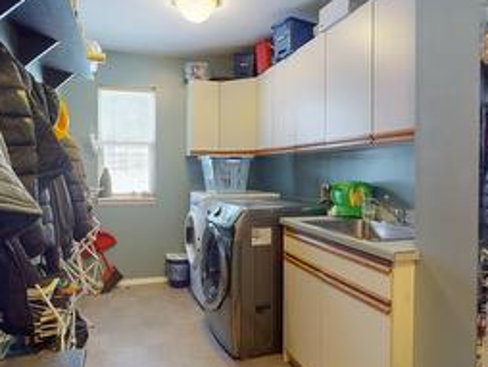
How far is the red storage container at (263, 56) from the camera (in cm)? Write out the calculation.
Opposite edges: (262, 39), (264, 71)
Real size ≈ 30.7 cm
Size in the image = √((264 - 262)² + (71 - 39)²) = 32 px
Focal length ≈ 400 px
Depth = focal length × real size / size in the image = 400 × 30.7 / 32 = 383.8 cm
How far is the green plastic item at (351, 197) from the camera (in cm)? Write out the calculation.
Opposite edges: (330, 193), (372, 194)
Real size ≈ 29.2 cm
Size in the image = √((372 - 330)² + (194 - 193)²) = 42 px
Depth = focal length × real size / size in the image = 400 × 29.2 / 42 = 278.1 cm
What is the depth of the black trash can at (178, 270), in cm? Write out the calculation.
Opposite edges: (177, 252), (177, 288)
Real size ≈ 37.8 cm
Size in the image = 288 - 252 = 36 px
Depth = focal length × real size / size in the image = 400 × 37.8 / 36 = 420.0 cm
